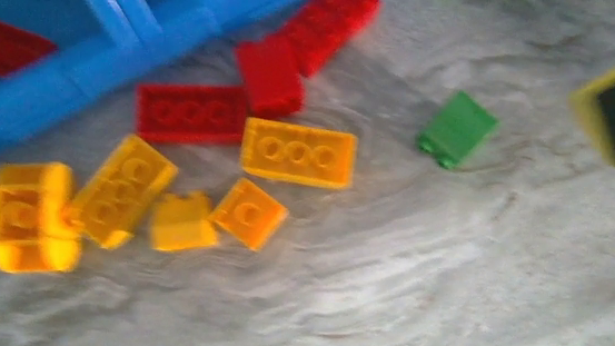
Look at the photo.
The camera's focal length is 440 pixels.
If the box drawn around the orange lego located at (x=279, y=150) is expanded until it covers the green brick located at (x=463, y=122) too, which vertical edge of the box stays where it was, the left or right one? left
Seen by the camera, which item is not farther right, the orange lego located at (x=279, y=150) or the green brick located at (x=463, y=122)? the orange lego
